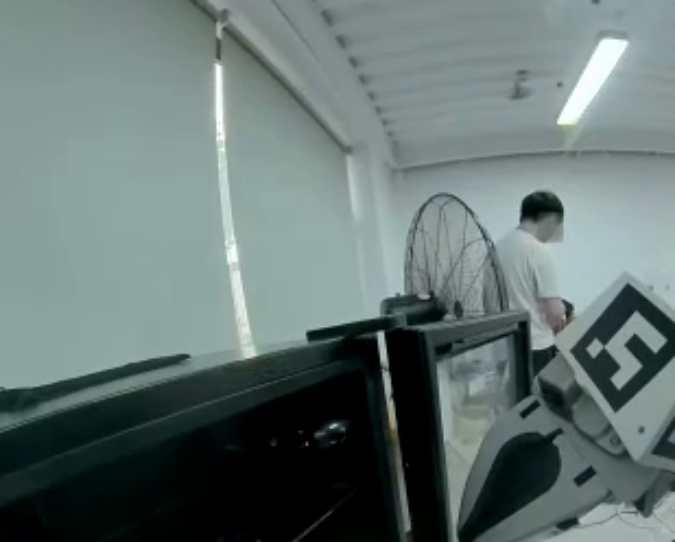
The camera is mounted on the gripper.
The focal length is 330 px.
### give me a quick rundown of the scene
Indoor room with pale walls, large window blinds on the left and a lit tube light on the ceiling. Black-framed equipment fills the foreground, with a grey device carrying a black and white square marker at right. A person stands in the background near a wire-caged fan.

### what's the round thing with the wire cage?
A fan

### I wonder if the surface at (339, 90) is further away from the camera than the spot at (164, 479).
yes

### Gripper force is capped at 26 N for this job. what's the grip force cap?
26 N

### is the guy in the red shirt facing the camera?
His shirt is white, and he's turned away.

